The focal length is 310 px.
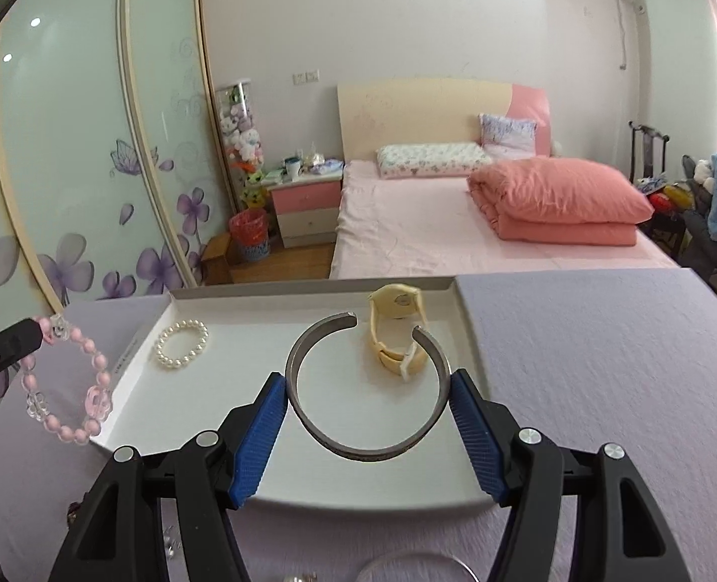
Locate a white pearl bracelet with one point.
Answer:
[181,344]

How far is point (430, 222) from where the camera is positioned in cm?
114.4

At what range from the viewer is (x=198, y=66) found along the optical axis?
145.4 cm

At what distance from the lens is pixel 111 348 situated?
29.7 cm

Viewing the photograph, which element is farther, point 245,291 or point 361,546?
point 245,291

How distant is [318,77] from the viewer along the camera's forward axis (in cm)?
166.7

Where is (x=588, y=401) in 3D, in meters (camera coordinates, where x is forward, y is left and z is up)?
(0.185, -0.184, -0.088)

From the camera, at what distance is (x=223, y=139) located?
1.722 metres

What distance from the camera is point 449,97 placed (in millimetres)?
1661

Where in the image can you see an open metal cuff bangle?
[368,386]

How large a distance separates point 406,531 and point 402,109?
2072 millimetres

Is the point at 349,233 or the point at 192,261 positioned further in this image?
the point at 192,261

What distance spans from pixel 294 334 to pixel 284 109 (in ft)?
6.593

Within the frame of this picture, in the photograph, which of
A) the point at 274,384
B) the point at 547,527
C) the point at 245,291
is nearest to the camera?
the point at 547,527

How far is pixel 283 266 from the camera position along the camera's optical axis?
6.003ft

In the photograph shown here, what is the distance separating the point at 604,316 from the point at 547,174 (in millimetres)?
882

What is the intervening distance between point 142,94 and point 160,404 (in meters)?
1.607

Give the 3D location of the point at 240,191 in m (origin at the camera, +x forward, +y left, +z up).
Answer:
(1.974, 0.828, 0.696)

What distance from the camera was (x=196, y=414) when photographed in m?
0.219

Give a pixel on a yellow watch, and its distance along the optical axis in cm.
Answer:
(395, 333), 27.4 cm

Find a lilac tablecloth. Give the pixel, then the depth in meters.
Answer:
(595, 373), 0.204 meters
